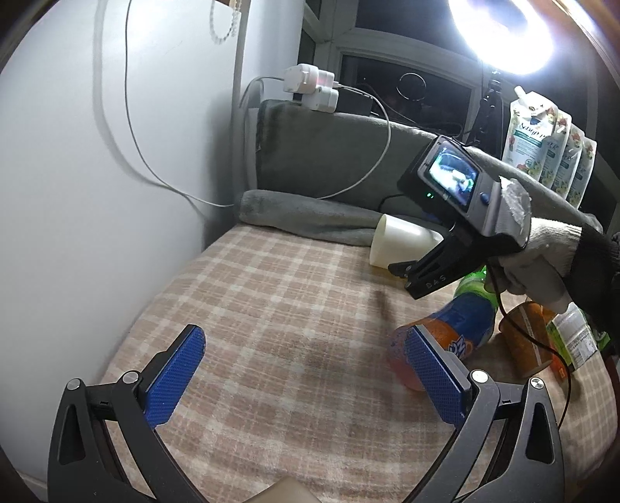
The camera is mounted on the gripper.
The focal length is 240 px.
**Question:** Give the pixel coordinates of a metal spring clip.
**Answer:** Metal spring clip not found

